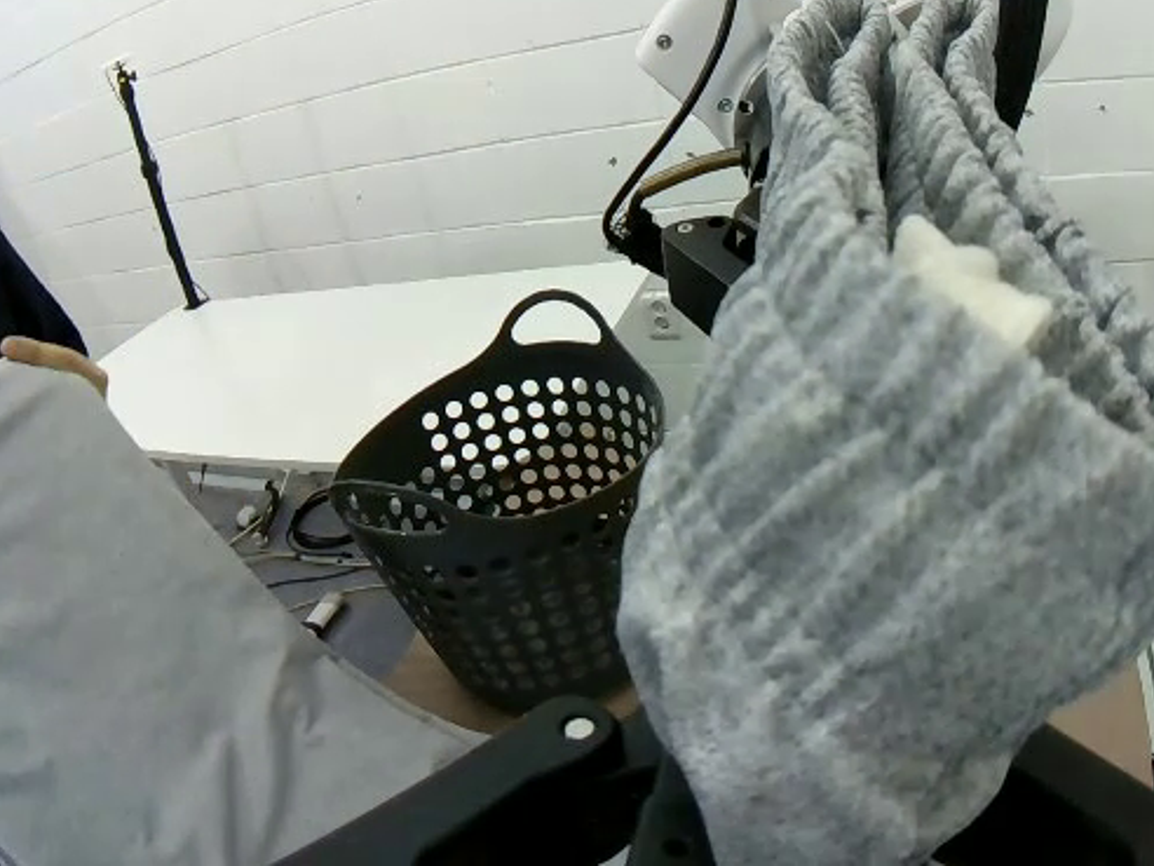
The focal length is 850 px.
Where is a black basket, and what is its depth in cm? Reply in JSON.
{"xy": [550, 409], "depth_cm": 70.5}
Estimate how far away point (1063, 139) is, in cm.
156.5
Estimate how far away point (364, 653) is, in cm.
187.5
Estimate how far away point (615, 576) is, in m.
0.552
